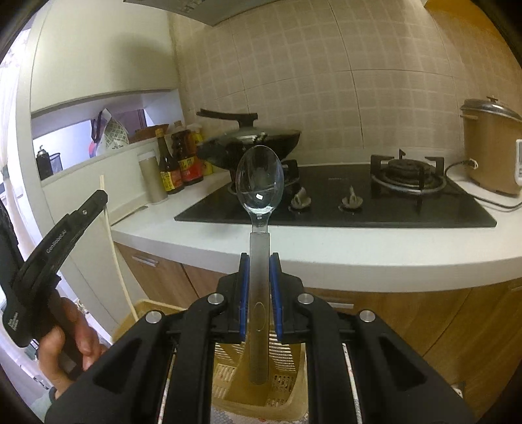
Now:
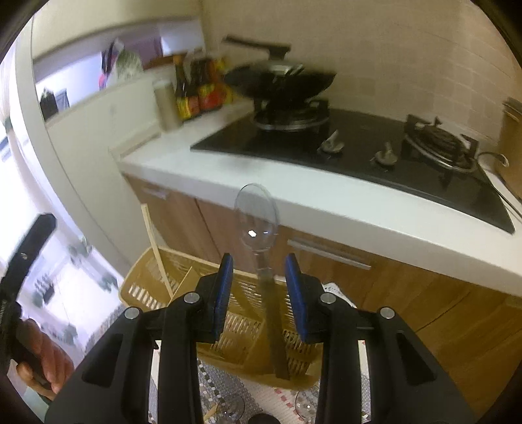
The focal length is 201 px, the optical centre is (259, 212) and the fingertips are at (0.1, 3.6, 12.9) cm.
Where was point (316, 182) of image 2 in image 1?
[287, 237]
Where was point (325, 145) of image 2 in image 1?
[294, 202]
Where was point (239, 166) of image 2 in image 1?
[219, 232]
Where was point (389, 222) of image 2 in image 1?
[365, 258]
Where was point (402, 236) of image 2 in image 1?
[380, 268]
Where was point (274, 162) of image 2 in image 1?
[250, 226]
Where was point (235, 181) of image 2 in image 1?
[216, 246]
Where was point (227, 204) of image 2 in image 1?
[210, 267]
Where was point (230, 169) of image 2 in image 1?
[211, 235]
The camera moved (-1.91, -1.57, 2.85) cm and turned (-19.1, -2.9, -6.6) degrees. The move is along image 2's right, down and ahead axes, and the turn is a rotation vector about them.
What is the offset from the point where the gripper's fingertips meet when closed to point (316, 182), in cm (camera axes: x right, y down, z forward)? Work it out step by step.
Match in image 1: (287, 237)
Lens distortion: too large to triangulate
Depth ~ 28.0 cm
Right of the camera ~ 8.1 cm
Down from the camera ~ -4.3 cm
Offset = (right, down, depth) - fingertips = (8.1, -4.3, 28.0) - (0.1, 3.6, 12.9) = (8.0, -7.9, 15.1) cm
Between the fingers? no
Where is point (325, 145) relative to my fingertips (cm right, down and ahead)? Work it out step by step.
Match in image 1: (294, 202)
Lens distortion: too large to triangulate
Depth ~ 32.1 cm
Right of the camera ~ 11.4 cm
Down from the camera ~ -11.5 cm
Offset = (right, down, depth) - fingertips = (11.4, -11.5, 32.1) - (0.1, 3.6, 12.9) = (11.3, -15.1, 19.2) cm
Between the fingers? no
